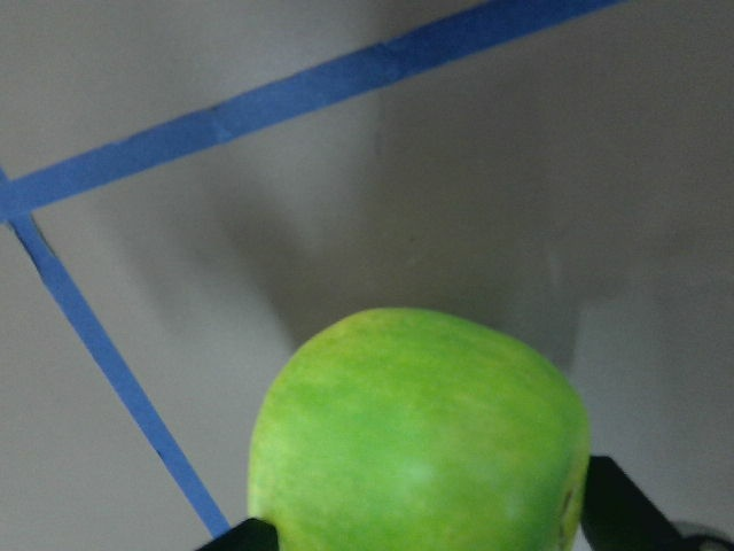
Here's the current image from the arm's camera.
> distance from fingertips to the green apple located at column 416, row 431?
47 millimetres
